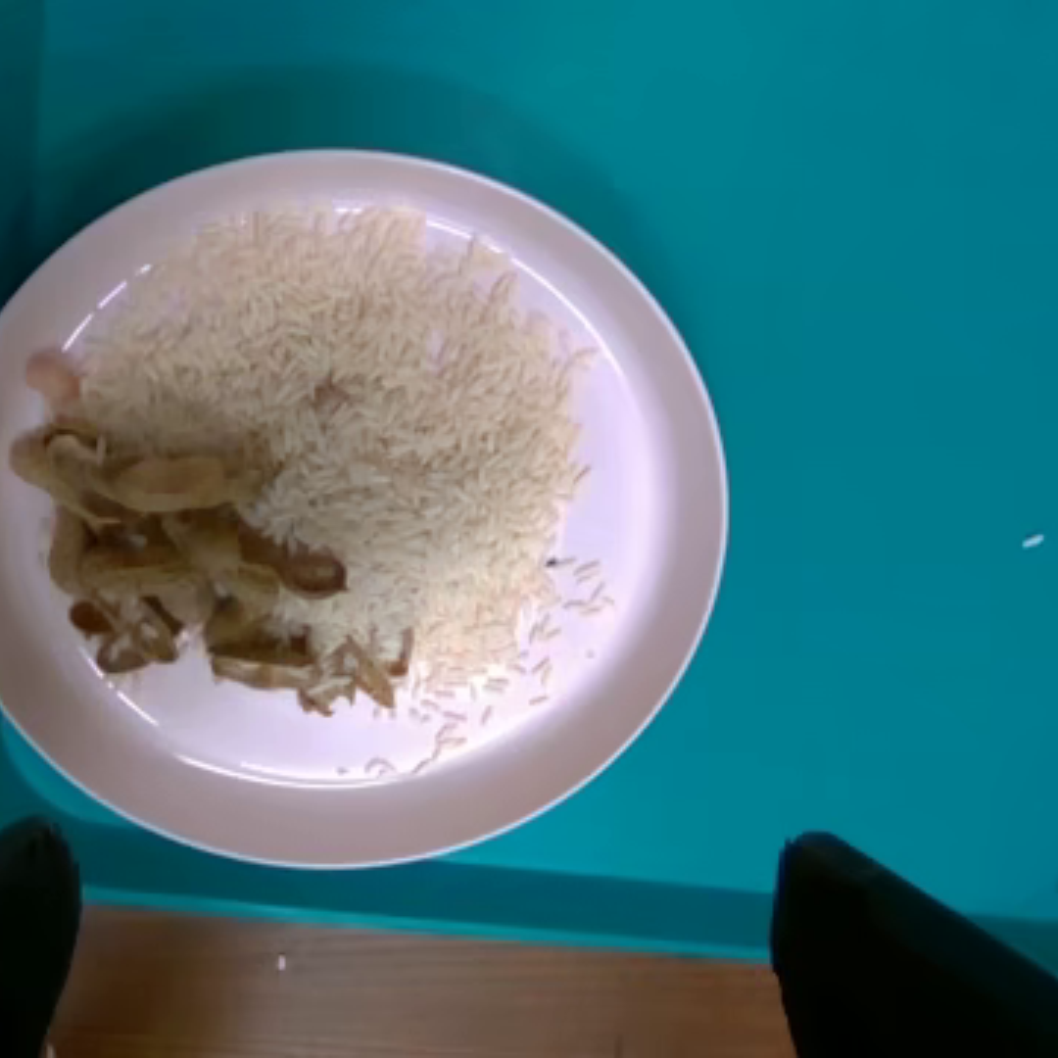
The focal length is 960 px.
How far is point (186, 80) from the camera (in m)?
0.201
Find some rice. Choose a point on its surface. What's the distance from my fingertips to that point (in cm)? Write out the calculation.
Where the fingertips would meet: pixel (419, 872), depth ≈ 9.5 cm
Rice: pixel (324, 351), depth ≈ 21.6 cm
Forward = object depth - fingertip depth = 21.6 - 9.5 = 12.1 cm
Right of the fingertips ≈ -2.3 cm
Down from the fingertips ≈ -7.5 cm
Distance = √(forward² + right² + down²) = √(12.1² + (-2.3)² + (-7.5)²) = 14.4 cm
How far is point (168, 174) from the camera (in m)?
0.208
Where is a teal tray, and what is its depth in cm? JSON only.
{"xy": [985, 218], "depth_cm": 22.9}
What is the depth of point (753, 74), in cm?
21.2
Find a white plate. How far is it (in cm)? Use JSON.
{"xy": [271, 783], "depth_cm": 26.7}
